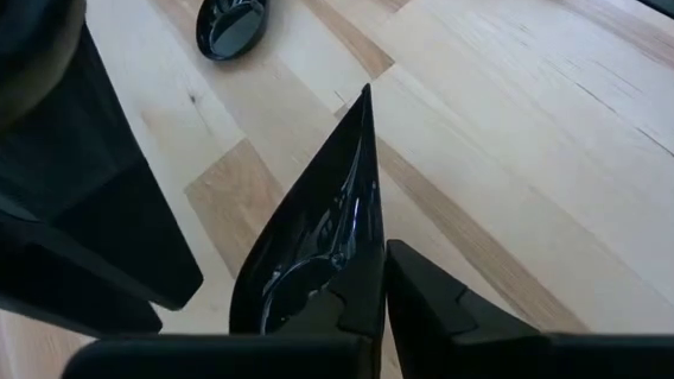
Of point (402, 44) and point (169, 51), the shallower in depth is point (402, 44).
The camera's distance to point (216, 310) comes out to 19 centimeters.
In the depth comparison of point (345, 200) and point (520, 52), the closer one is point (345, 200).
The depth at point (464, 231) is 16 centimeters.
The distance between the lens and point (246, 63) is 24 centimeters.
